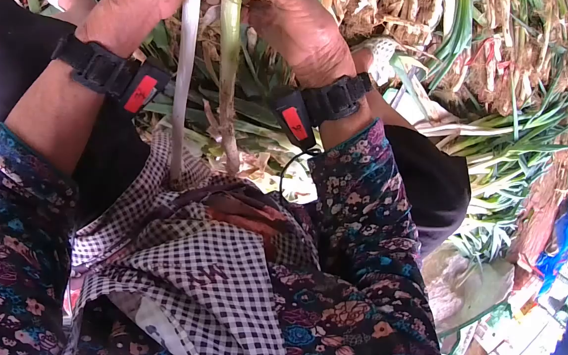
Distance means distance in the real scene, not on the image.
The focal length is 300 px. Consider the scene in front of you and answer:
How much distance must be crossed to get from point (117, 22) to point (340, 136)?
0.236m

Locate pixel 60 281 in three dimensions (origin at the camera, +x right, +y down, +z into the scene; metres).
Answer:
(-0.211, 0.118, 0.233)

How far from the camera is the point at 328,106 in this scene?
0.299 m

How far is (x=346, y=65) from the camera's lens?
285 mm

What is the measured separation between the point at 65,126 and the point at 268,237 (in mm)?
251

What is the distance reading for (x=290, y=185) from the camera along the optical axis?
30.56 inches

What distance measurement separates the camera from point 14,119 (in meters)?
0.176

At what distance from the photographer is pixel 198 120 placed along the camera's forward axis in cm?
64.2

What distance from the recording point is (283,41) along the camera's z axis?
28.2cm

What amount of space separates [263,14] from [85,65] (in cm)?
18.9

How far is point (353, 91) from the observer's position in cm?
29.3

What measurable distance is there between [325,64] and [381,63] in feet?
1.860

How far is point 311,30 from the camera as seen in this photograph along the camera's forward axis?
25.7 centimetres

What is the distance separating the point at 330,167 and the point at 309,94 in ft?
0.269

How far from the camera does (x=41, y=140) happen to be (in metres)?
0.186

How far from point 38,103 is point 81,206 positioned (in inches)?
5.74

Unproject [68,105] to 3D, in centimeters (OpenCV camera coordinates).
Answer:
(-16.8, -5.3, 19.0)

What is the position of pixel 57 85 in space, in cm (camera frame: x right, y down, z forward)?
(-17.4, -6.8, 18.0)
